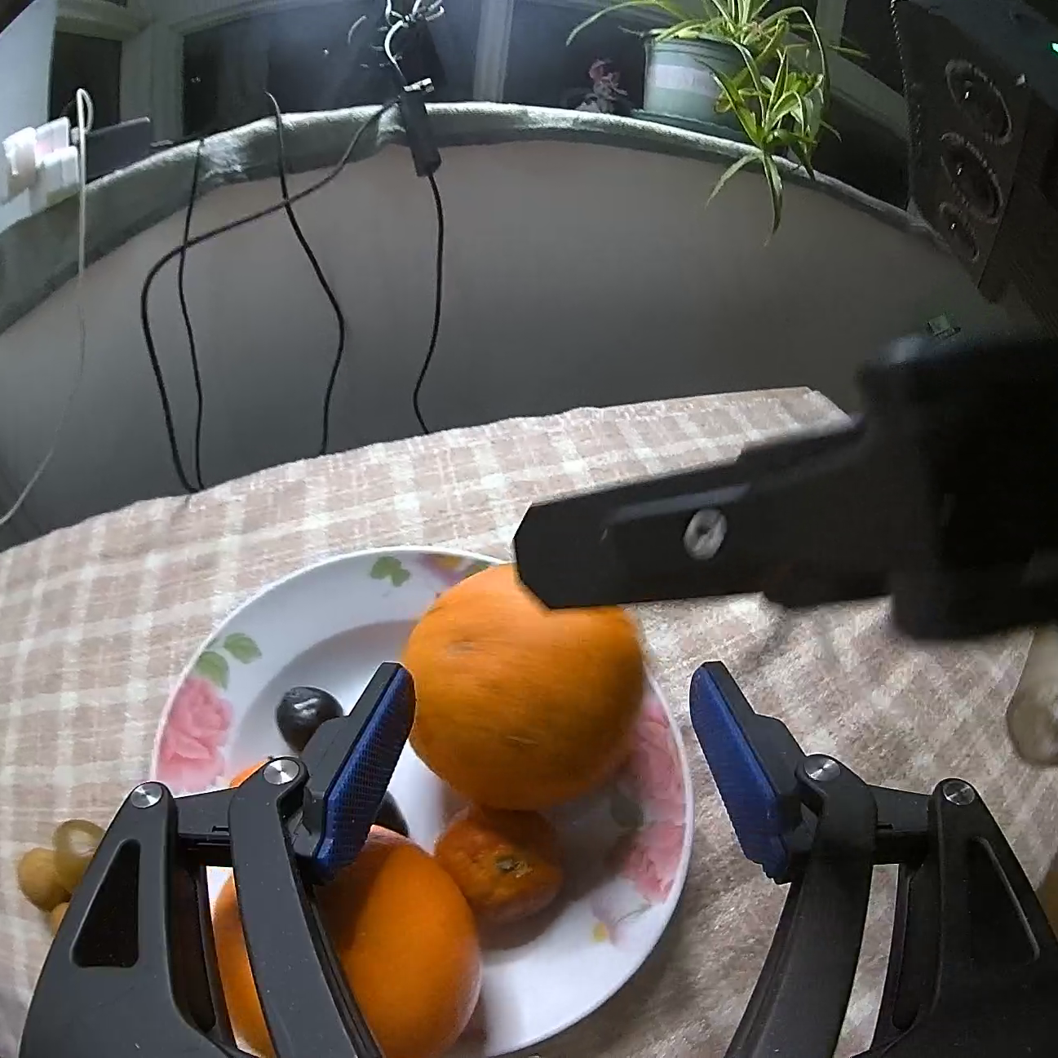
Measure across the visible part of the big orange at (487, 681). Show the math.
True span ≈ 6.3 cm
Opposite edges: (405, 649), (628, 738)
Span in pixels = √((628 - 405)² + (738 - 649)²) = 240 px
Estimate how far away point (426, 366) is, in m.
0.363
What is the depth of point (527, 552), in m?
0.081
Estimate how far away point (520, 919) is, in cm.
12.1
